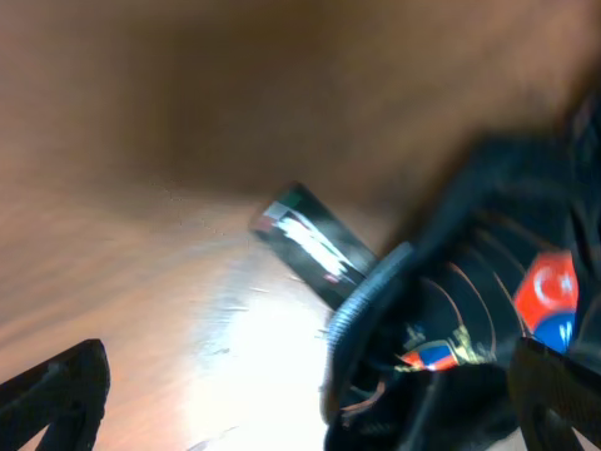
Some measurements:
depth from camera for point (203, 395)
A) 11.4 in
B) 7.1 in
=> B
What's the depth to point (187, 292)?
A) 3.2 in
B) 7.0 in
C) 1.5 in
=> B
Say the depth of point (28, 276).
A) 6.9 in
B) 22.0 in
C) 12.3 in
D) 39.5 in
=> A
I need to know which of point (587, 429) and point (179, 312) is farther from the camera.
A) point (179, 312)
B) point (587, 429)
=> A
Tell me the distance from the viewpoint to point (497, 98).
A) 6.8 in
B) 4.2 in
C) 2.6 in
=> A
